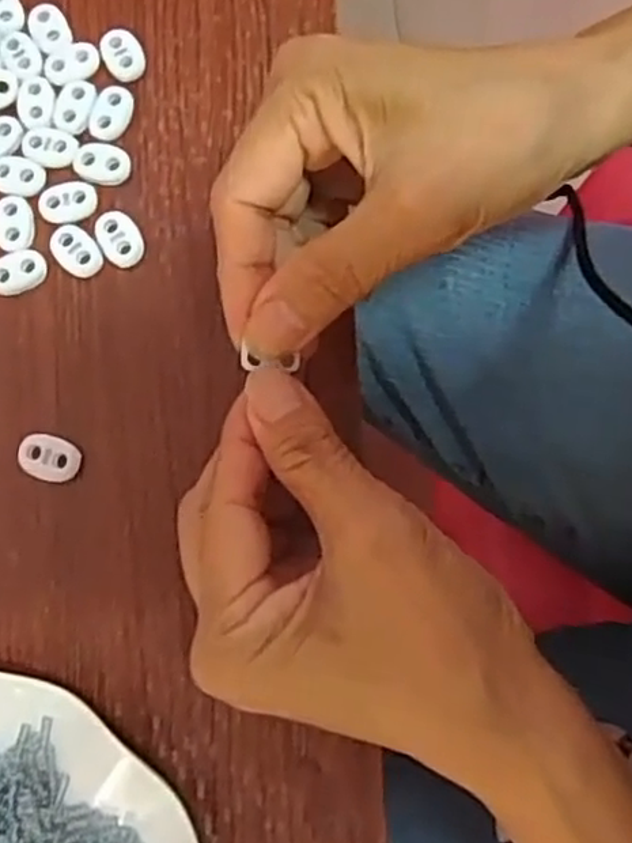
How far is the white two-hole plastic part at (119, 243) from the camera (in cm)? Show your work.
Opposite edges: (105, 212), (134, 266)
Actual size ~ 2.3 cm
Apparent size = sqrt((134 - 105)**2 + (266 - 212)**2) = 61 px
Focal length ~ 840 px
Depth = focal length * actual size / apparent size = 840 * 2.3 / 61 = 31.7 cm
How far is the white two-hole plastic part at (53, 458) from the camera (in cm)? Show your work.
Opposite edges: (16, 458), (83, 458)
Actual size ~ 2.4 cm
Apparent size = 83 - 16 = 67 px
Depth = focal length * actual size / apparent size = 840 * 2.4 / 67 = 30.1 cm
